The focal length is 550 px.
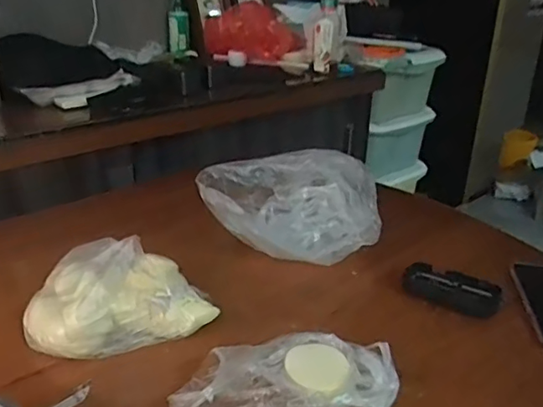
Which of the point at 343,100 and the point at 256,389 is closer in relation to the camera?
the point at 256,389

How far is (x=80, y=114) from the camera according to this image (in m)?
1.022

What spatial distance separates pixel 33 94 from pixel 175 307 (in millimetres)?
635

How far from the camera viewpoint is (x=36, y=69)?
42.91 inches

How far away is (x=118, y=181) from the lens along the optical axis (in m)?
1.051

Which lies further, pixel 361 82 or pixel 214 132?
pixel 361 82

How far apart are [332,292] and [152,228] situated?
309 mm

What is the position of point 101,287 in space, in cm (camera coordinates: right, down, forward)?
(-17.2, 8.5, 56.1)

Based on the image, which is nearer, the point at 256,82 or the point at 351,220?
the point at 351,220

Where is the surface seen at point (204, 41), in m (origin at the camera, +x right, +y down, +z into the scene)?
(-0.169, -0.411, 1.403)

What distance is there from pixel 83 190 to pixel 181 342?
1.682ft

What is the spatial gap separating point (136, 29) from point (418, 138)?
0.927 meters

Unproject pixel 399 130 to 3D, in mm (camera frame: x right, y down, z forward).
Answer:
(394, -226, 1704)

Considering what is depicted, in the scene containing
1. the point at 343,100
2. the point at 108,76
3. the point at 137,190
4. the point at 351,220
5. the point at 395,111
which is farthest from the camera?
the point at 395,111

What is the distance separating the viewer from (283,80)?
4.479ft

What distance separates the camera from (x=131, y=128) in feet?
3.443

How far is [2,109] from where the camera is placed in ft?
3.474

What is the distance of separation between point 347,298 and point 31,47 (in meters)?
0.805

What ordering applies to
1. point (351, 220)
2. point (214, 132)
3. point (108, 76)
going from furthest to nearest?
1. point (214, 132)
2. point (108, 76)
3. point (351, 220)

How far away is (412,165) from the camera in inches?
72.17

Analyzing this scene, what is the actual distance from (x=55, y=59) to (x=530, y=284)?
0.945 metres

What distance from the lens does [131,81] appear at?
115.3 centimetres

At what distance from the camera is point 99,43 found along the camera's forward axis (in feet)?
4.339
